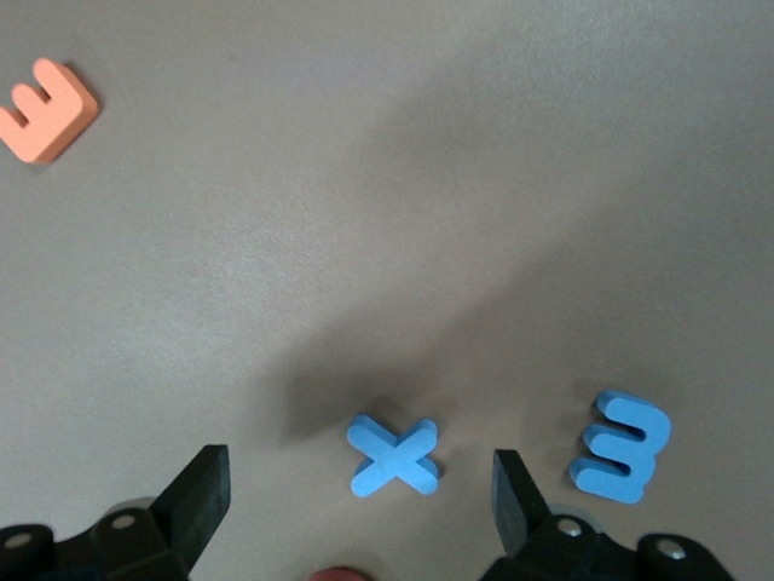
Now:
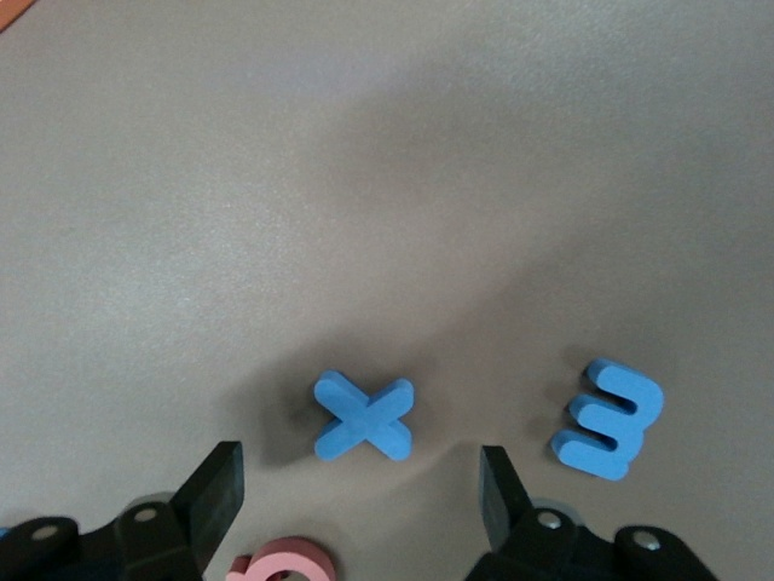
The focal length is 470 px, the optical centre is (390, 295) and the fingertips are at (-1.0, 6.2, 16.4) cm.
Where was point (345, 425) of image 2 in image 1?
[377, 464]
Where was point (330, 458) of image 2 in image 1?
[366, 494]
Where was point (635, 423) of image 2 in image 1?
[646, 449]
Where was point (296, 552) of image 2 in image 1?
out of view
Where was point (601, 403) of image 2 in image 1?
[612, 432]
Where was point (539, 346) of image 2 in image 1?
[550, 382]
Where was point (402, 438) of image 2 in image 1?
[429, 474]
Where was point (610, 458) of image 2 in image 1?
[625, 482]
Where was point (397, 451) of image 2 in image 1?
[425, 485]
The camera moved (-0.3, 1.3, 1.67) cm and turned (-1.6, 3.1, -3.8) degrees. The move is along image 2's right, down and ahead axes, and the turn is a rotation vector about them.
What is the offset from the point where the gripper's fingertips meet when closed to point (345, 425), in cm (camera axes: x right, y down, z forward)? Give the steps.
In image 1: (377, 464)
Lens distortion: small
Without the rotation = (377, 464) rotated by (1.6, -3.1, 3.8) degrees = (341, 448)
Disparity in y = 448 - 425 = 23 px
Pixels from centre = 448 - 295 = 153 px
Depth = (focal length × move down - pixels from centre × move ahead) / disparity = (470 × 1.3 - 153 × 1.67) / 23 = (611 - 255.51) / 23 = 355.49 / 23 = 15.5 cm
Right of the camera = (x - centre x) × depth / focal length = (345 - 390) × 15.5 / 470 = -1.5 cm
Down from the camera = (y - centre y) × depth / focal length = (425 - 295) × 15.5 / 470 = 4.3 cm
From the fingertips = (right, down, depth) - fingertips = (-1.5, 4.3, 15.5) - (-1.0, 6.2, 16.4) = (-0.5, -1.9, -0.9) cm
Between the fingers? no
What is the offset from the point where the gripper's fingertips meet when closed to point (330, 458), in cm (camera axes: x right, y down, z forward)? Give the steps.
In image 1: (366, 494)
Lens distortion: small
Without the rotation = (366, 494) rotated by (1.6, -3.1, 3.8) degrees = (328, 477)
Disparity in y = 477 - 458 = 19 px
Pixels from centre = 477 - 295 = 182 px
Depth = (focal length × move down - pixels from centre × move ahead) / disparity = (470 × 1.3 - 182 × 1.67) / 19 = (611 - 303.94) / 19 = 307.06 / 19 = 16.2 cm
Right of the camera = (x - centre x) × depth / focal length = (330 - 390) × 16.2 / 470 = -2.1 cm
Down from the camera = (y - centre y) × depth / focal length = (458 - 295) × 16.2 / 470 = 5.6 cm
From the fingertips = (right, down, depth) - fingertips = (-2.1, 5.6, 16.2) - (-1.0, 6.2, 16.4) = (-1.1, -0.6, -0.2) cm
Between the fingers? yes
